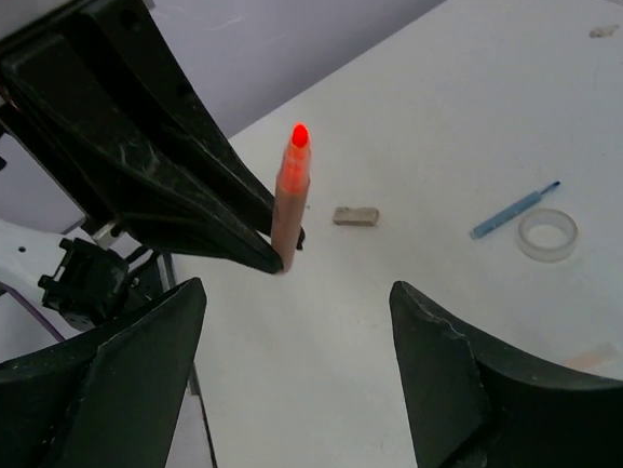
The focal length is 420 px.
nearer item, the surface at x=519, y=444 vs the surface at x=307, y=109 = surface at x=519, y=444
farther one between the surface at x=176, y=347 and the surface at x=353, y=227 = surface at x=353, y=227
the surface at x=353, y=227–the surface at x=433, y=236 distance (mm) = 98
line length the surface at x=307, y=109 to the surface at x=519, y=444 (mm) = 680
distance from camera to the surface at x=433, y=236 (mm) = 464
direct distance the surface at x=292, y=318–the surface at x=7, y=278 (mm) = 293
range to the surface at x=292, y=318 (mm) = 475
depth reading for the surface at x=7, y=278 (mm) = 420
